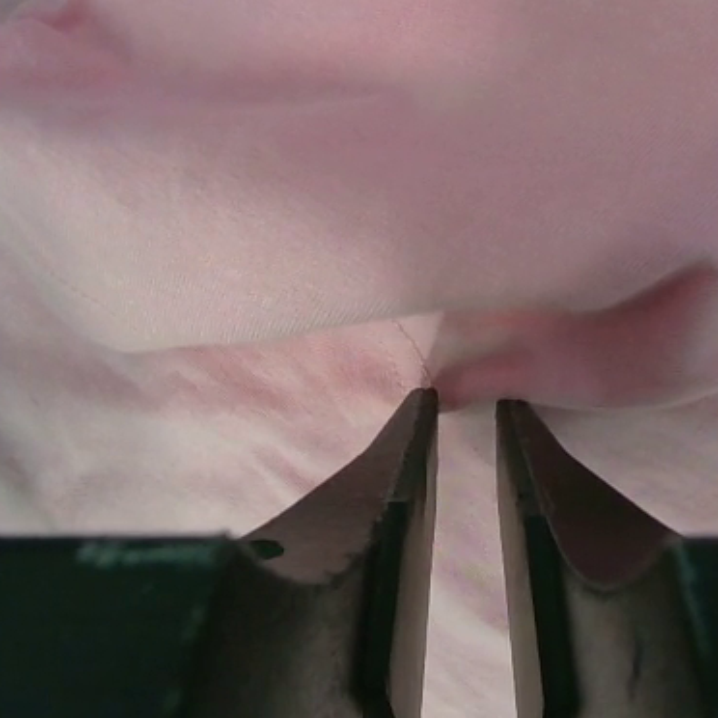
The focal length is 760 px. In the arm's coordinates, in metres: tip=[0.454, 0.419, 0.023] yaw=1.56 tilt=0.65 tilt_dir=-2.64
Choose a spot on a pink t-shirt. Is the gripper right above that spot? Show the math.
Pink t-shirt: pixel (427, 128)
Where the gripper would land: (467, 403)
Offset right in the picture ≈ -0.003 m
Offset up in the picture ≈ 0.054 m
Picture right, in the arm's axes = (cos(yaw), sin(yaw)) = (cos(1.56), sin(1.56)) = (0.011, 1.000)
Picture up, in the arm's axes = (-sin(yaw), cos(yaw)) = (-1.000, 0.011)
Move = offset right × picture right + offset up × picture up = -0.003 × (0.011, 1.000) + 0.054 × (-1.000, 0.011) = (-0.054, -0.002) m
New position = tip + move = (0.454, 0.419) + (-0.054, -0.002) = (0.400, 0.417) m
Distance to move = √((-0.054)² + (-0.002)²) = 0.054 m
Lined up (within 0.02 m)? 0.054 ≥ 0.02, so no
